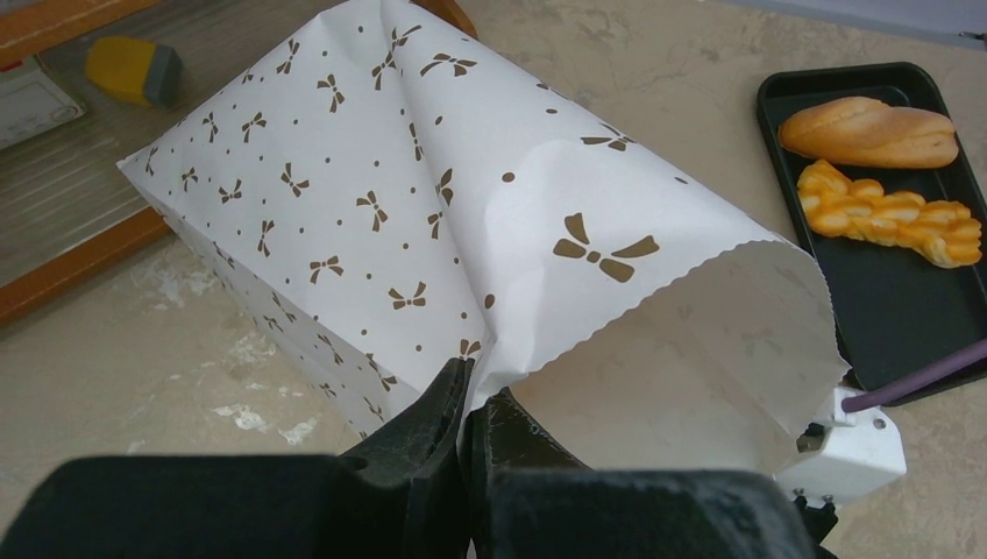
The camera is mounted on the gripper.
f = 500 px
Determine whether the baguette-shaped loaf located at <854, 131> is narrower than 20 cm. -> Yes.
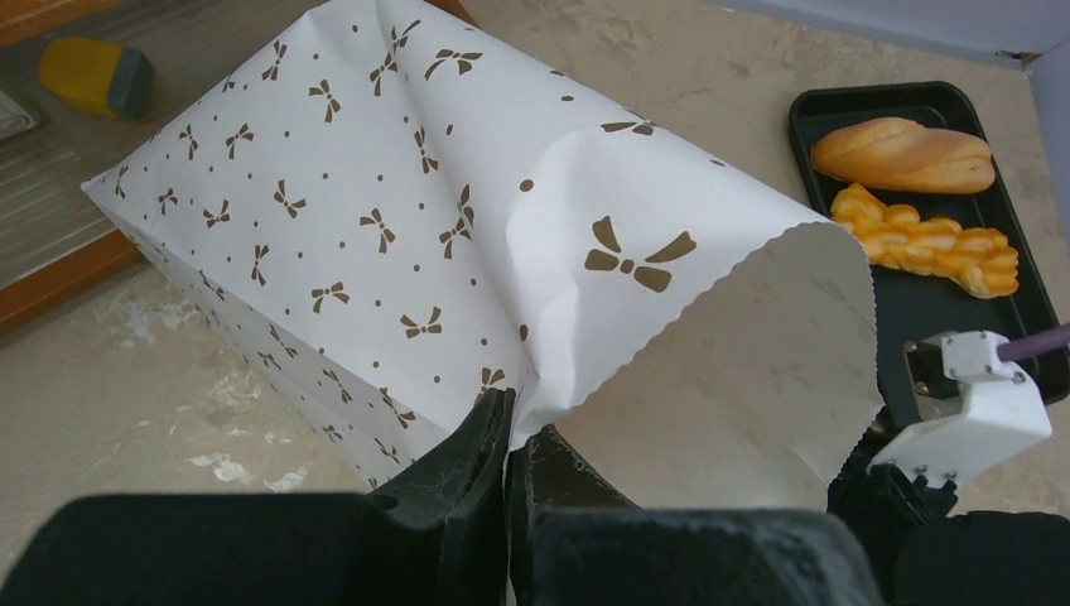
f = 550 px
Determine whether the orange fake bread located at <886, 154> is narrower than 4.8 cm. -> No.
